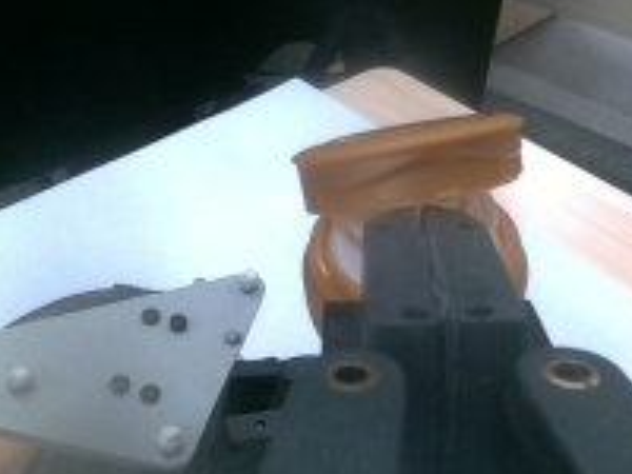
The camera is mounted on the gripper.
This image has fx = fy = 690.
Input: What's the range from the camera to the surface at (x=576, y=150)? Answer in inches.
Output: 63 inches
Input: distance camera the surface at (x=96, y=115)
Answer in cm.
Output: 122 centimetres
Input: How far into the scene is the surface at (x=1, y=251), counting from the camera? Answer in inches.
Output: 19 inches
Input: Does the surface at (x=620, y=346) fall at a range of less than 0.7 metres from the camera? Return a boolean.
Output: true
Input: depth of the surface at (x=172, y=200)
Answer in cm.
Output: 51 centimetres
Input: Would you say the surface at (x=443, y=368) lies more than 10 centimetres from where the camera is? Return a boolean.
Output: false
